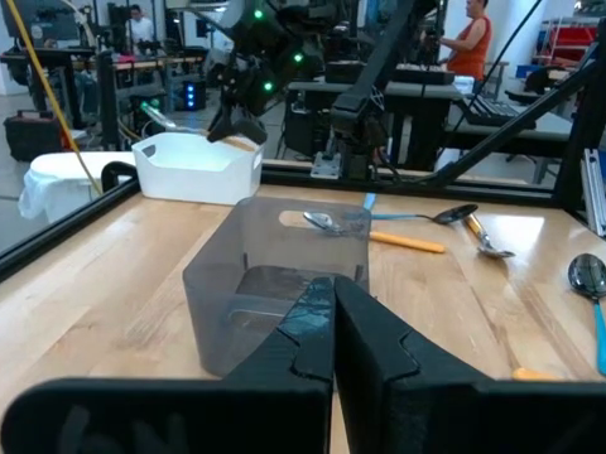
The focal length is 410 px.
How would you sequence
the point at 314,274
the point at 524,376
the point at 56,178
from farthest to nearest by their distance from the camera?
the point at 56,178 > the point at 314,274 > the point at 524,376

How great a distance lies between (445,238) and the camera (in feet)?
1.890

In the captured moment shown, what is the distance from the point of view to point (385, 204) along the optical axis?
0.697 m

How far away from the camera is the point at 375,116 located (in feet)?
2.317

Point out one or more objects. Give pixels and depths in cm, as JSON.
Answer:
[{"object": "grey container", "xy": [275, 284], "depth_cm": 44.0}]

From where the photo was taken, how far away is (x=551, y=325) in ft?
1.299

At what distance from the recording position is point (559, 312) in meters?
0.420

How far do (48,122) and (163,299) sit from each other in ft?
12.539

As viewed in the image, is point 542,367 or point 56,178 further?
point 56,178

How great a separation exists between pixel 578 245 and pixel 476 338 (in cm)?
31.8

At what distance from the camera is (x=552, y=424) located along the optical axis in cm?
3.6

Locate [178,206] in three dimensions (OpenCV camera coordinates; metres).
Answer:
(-0.196, -0.033, 0.637)

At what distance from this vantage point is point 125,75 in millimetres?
3674

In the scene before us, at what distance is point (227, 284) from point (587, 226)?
583 mm

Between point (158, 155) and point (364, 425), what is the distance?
2.361ft

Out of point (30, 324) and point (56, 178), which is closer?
point (30, 324)

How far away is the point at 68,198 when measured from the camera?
62.08 inches

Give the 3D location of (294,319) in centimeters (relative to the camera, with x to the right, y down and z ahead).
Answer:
(-0.2, 1.8, 7.9)
